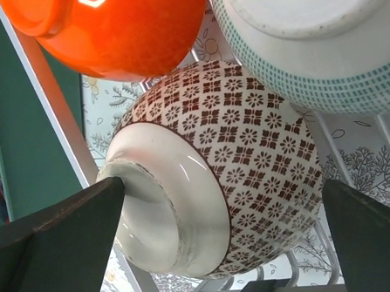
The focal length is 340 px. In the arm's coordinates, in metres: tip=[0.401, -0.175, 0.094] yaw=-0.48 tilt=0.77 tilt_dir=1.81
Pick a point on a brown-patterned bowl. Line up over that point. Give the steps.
Brown-patterned bowl: at (241, 138)
Spot straight below the gripper: (222, 186)
Gap right in the image: about 0.011 m
Gap up in the image: about 0.025 m
Image right, in the arm's axes = (cos(yaw), sin(yaw)) = (cos(-0.48), sin(-0.48)) = (0.887, -0.462)
Image up, in the arm's axes = (-sin(yaw), cos(yaw)) = (0.462, 0.887)
Move = gap right * image right + gap up * image up = 0.011 * (0.887, -0.462) + 0.025 * (0.462, 0.887) = (0.021, 0.017) m
New position = tip + move = (0.401, -0.175) + (0.021, 0.017) = (0.422, -0.158) m
Distance to move = sqrt(0.021^2 + 0.017^2) = 0.027 m
Lined up before the move (within 0.02 m)? 0.027 >= 0.02, so no
